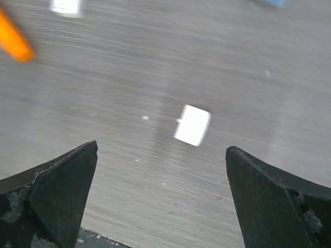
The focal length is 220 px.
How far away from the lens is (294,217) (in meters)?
0.072

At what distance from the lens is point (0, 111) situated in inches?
14.36

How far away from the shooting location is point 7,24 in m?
0.332

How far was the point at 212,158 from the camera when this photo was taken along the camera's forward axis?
1.001ft

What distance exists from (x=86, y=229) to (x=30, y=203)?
0.305 meters

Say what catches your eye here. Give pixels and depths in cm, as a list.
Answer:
- loose cover (193, 125): 30.8 cm

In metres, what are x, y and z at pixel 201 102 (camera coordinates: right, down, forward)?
(0.050, -0.029, 0.306)

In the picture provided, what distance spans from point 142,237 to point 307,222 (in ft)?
0.991

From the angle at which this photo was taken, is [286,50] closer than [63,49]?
Yes

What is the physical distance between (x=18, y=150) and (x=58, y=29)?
8.05 inches

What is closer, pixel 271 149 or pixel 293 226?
pixel 293 226

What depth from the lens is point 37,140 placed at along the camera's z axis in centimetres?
35.3

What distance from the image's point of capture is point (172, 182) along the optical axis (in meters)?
0.315

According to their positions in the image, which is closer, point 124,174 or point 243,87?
point 243,87

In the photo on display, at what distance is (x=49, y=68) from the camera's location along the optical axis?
348 mm

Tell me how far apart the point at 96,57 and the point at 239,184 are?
288 millimetres

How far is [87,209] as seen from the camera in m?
0.339

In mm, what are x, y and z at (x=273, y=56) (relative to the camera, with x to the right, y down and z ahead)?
(141, -88, 289)
